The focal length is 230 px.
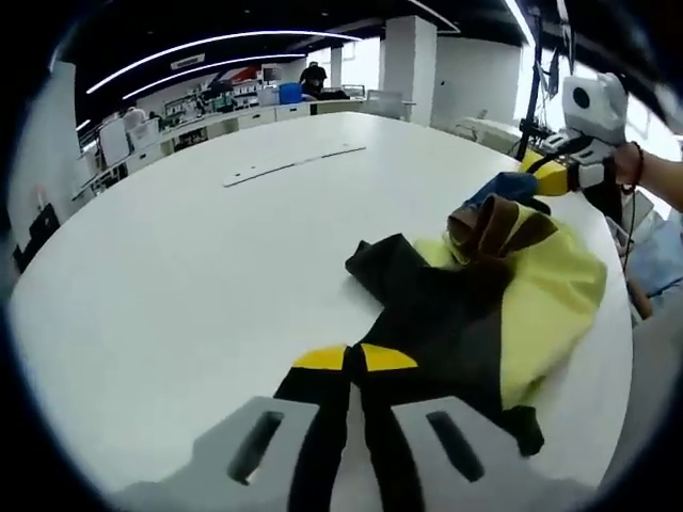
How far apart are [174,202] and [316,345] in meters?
0.329

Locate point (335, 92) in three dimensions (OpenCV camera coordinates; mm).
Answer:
(-191, -1898, 2185)

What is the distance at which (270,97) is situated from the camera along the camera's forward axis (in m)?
2.002

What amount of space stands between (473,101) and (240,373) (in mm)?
5056

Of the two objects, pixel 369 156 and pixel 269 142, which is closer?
pixel 369 156

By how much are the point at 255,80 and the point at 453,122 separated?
4641 millimetres

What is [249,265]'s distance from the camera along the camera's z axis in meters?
0.173

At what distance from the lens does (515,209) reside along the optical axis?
10.6cm

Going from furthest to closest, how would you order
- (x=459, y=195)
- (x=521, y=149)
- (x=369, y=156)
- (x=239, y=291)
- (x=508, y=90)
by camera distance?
1. (x=508, y=90)
2. (x=521, y=149)
3. (x=369, y=156)
4. (x=459, y=195)
5. (x=239, y=291)

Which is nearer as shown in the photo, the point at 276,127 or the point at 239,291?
the point at 239,291

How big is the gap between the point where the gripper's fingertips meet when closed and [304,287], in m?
0.052

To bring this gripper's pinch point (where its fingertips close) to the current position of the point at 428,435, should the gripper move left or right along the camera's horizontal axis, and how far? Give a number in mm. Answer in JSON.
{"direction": "right", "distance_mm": 23}

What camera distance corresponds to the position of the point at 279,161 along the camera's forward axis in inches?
14.47

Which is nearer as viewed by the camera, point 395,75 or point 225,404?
point 225,404

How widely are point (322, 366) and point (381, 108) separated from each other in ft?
9.632

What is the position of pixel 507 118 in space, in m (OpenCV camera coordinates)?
(2.947, -2.526, 2.943)

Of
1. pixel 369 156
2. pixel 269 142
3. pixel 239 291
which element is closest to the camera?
pixel 239 291

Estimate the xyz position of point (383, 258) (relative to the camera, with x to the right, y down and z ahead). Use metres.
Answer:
(0.021, 0.004, 0.147)

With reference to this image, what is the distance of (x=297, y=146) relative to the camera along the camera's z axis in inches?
17.43

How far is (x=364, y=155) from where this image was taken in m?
0.396

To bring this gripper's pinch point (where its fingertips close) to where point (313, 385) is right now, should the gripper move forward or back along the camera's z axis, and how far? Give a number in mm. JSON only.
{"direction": "back", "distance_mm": 50}

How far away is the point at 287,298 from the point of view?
5.90 inches

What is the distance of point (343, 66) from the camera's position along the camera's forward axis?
168.51 inches

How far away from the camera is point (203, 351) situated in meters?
0.112

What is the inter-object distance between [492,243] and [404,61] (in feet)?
14.821

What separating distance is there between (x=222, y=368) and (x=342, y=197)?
0.701 feet

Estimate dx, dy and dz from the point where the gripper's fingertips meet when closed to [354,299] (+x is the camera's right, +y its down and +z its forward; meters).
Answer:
(0.005, -0.019, 0.026)
